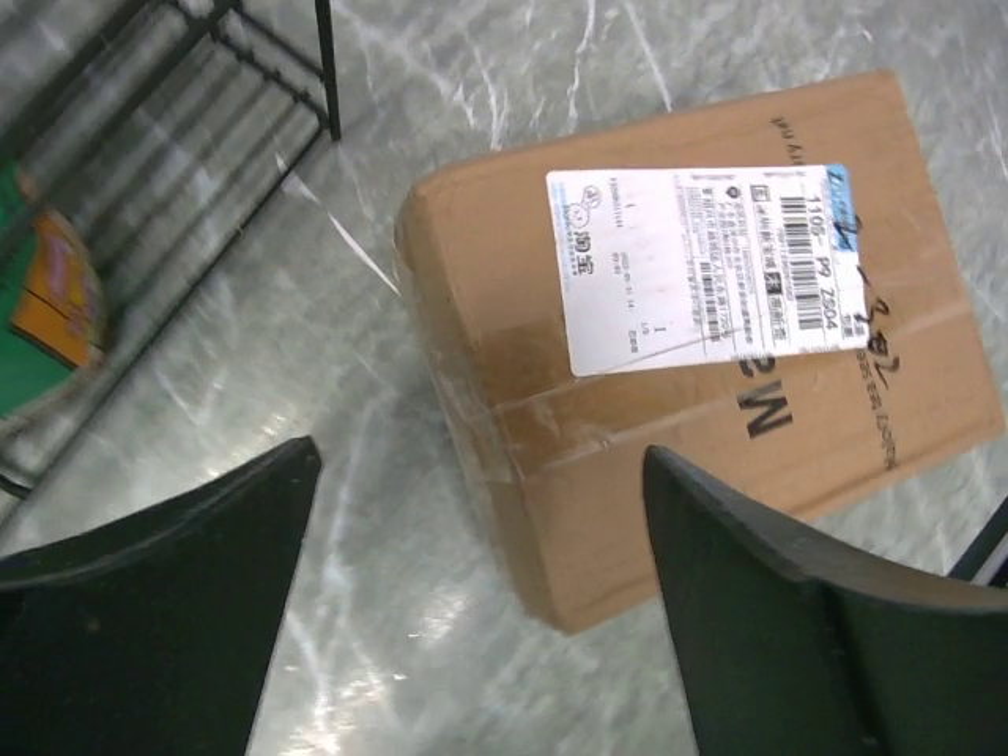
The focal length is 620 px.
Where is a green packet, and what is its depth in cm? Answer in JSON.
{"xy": [51, 292], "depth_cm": 20.3}
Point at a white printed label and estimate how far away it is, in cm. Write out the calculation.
Position in the image: (695, 266)
Edges: (699, 168), (718, 361)
Apparent size = sqrt((718 - 699)^2 + (361 - 168)^2) = 194 px
Physical size: about 7.5 cm
Distance = focal length * physical size / apparent size = 620 * 7.5 / 194 = 24.0 cm
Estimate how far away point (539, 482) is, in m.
0.213
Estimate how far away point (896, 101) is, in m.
0.259
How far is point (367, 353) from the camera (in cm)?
30.2
